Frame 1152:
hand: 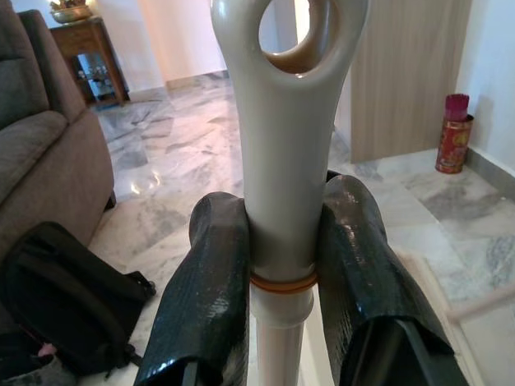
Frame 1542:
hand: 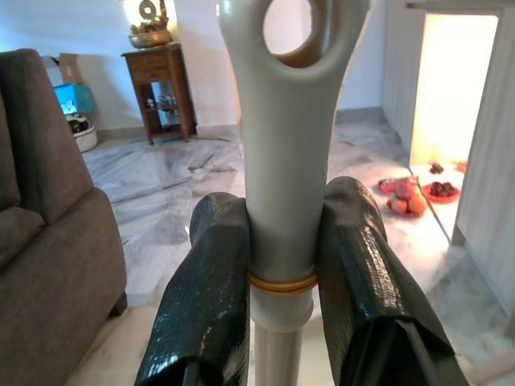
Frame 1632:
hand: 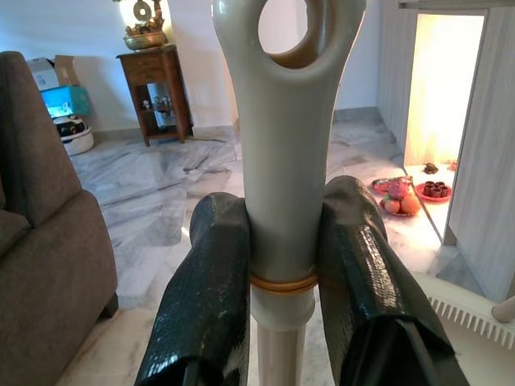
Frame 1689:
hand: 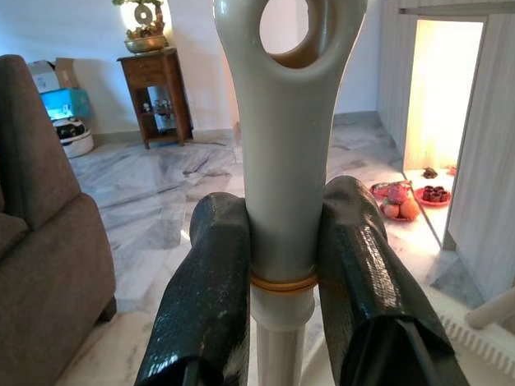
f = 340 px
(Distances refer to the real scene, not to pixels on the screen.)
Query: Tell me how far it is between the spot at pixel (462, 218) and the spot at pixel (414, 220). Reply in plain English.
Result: In the real scene, the spot at pixel (462, 218) and the spot at pixel (414, 220) are separated by 32.4 cm, point to point.
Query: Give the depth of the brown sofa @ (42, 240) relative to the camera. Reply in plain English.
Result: From the look of it, the brown sofa @ (42, 240) is 80.3 cm from the camera.
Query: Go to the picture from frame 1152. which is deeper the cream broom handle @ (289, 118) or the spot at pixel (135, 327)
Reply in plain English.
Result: Seen from the camera, of the cream broom handle @ (289, 118) and the spot at pixel (135, 327) the further one is the spot at pixel (135, 327).
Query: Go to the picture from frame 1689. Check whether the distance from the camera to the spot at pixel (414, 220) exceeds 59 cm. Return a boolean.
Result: True
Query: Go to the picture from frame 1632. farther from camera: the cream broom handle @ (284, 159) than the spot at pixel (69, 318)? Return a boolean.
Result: False
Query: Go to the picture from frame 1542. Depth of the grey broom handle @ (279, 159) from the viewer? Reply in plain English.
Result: The grey broom handle @ (279, 159) sits 7.3 cm from the camera.
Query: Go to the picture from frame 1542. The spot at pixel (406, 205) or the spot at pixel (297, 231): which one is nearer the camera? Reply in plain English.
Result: Of the spot at pixel (406, 205) and the spot at pixel (297, 231), the one in front from the camera's view is the spot at pixel (297, 231).
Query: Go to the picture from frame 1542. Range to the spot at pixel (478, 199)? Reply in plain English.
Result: The distance from the camera to the spot at pixel (478, 199) is 99.8 cm.
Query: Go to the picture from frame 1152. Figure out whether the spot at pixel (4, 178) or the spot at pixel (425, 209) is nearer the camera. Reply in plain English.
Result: For the spot at pixel (425, 209) versus the spot at pixel (4, 178), closer to the camera is the spot at pixel (4, 178).
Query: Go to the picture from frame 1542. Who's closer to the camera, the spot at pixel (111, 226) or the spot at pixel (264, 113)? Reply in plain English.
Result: Depth-wise, of the spot at pixel (111, 226) and the spot at pixel (264, 113), the nearer is the spot at pixel (264, 113).
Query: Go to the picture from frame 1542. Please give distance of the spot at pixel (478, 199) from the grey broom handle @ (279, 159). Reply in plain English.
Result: The vector from the spot at pixel (478, 199) to the grey broom handle @ (279, 159) has a length of 113.3 cm.
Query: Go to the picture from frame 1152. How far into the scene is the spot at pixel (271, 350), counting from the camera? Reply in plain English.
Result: The z-distance from the camera to the spot at pixel (271, 350) is 12.2 cm.
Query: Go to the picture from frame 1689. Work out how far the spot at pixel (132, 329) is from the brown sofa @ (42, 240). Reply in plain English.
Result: The 3D distance between the spot at pixel (132, 329) and the brown sofa @ (42, 240) comes to 42.8 cm.
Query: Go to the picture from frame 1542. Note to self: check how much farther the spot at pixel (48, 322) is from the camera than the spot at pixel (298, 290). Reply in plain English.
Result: The difference in camera distance, the spot at pixel (48, 322) minus the spot at pixel (298, 290), is 68.2 cm.
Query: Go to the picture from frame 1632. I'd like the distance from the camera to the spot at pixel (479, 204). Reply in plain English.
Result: From the lens, the spot at pixel (479, 204) is about 92.3 cm away.
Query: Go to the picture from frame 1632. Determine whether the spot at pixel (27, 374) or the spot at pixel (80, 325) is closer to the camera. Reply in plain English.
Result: In the comparison between the spot at pixel (27, 374) and the spot at pixel (80, 325), the closer to the camera is the spot at pixel (27, 374).
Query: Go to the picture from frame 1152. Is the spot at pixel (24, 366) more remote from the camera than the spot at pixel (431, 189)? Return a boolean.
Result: False
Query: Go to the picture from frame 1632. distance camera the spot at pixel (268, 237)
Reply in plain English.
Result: The spot at pixel (268, 237) is at a depth of 8.5 cm.
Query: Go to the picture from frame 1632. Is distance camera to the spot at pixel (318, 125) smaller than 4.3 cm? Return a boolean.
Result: False
